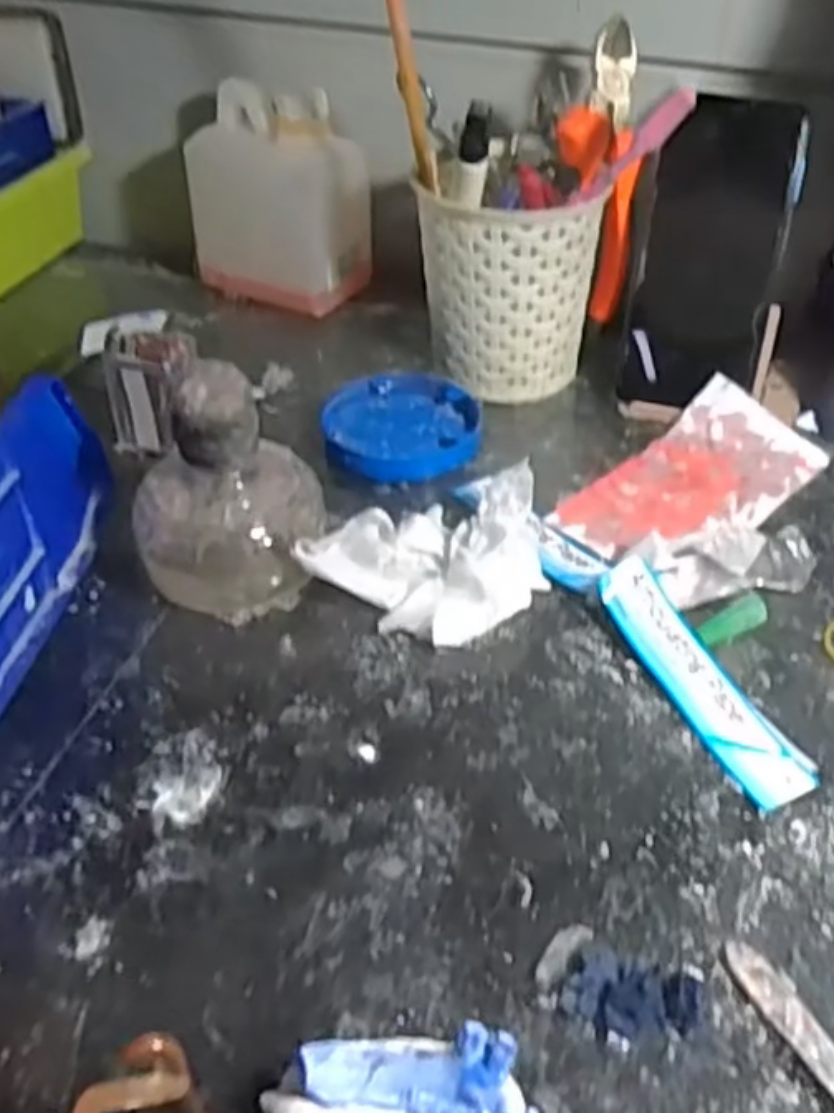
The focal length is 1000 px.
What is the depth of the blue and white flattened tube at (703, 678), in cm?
38.8
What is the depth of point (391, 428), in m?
0.520
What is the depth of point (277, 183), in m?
0.578
